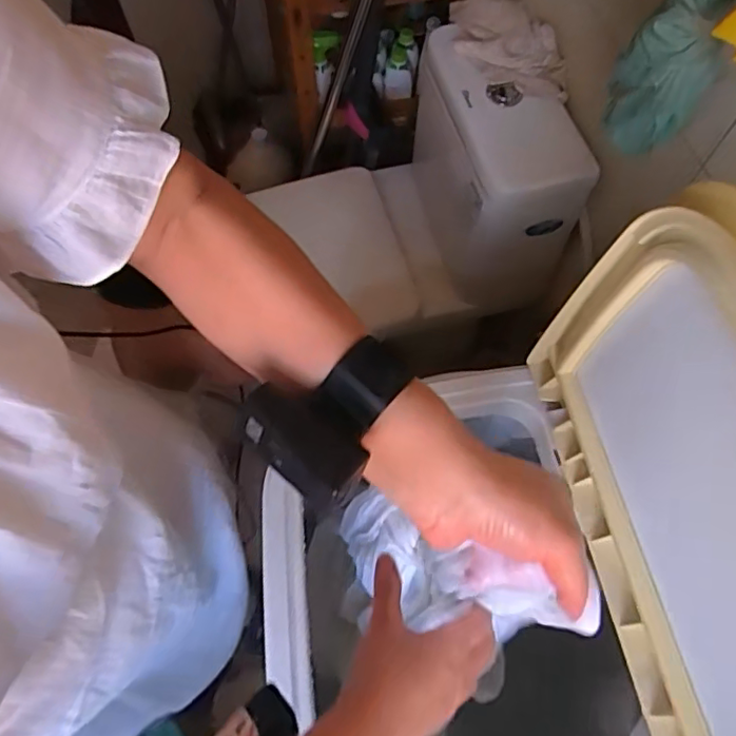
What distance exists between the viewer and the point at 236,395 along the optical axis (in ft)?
3.092

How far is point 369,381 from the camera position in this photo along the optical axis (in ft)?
1.077

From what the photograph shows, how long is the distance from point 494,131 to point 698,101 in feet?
1.182

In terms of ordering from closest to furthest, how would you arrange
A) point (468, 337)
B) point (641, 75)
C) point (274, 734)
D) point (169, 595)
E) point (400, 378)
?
point (400, 378)
point (274, 734)
point (641, 75)
point (169, 595)
point (468, 337)

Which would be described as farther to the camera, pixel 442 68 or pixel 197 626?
pixel 442 68

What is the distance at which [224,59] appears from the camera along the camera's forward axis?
1418 mm

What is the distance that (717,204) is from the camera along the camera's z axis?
315 mm

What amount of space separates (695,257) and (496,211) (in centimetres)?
52.6

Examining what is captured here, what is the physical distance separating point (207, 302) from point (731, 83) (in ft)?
1.717

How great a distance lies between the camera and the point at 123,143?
0.830 ft

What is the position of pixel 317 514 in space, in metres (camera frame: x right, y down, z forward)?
(-0.064, 0.189, 0.847)

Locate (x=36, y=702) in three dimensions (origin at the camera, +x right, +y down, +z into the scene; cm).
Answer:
(-20.3, 20.2, 41.5)

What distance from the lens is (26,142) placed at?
0.217 meters

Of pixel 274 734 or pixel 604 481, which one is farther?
pixel 604 481

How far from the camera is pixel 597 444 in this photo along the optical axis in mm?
549

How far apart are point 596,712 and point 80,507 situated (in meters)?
0.638

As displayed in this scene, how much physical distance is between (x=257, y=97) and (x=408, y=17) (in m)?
0.569

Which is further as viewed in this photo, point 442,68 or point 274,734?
point 442,68

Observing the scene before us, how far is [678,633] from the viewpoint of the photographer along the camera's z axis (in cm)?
49.1

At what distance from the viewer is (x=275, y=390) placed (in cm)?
33.0

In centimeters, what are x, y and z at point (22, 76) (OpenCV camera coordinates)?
(-12.2, -10.4, 20.6)

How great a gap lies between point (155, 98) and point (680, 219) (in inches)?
12.12

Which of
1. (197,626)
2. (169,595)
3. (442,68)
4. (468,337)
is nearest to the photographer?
(169,595)
